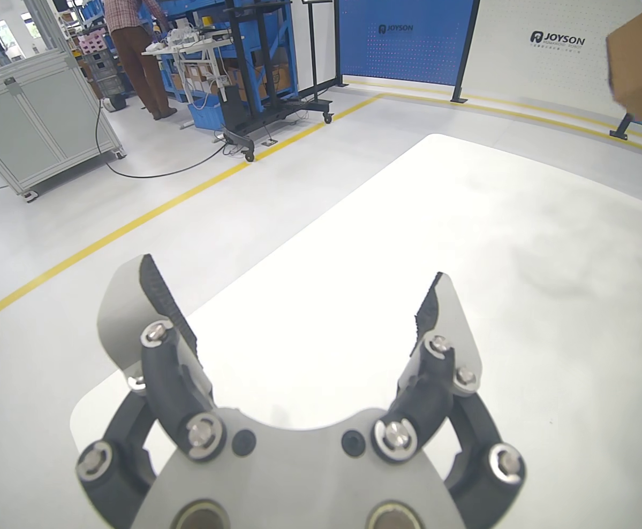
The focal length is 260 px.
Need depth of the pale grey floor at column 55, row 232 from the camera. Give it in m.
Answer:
1.547
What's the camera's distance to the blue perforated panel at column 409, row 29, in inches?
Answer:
99.5
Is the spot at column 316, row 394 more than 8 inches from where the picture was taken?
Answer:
yes
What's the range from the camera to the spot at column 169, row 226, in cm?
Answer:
151.2
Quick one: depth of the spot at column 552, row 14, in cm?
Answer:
182.8
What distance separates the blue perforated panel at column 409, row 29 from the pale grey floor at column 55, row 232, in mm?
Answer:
3631
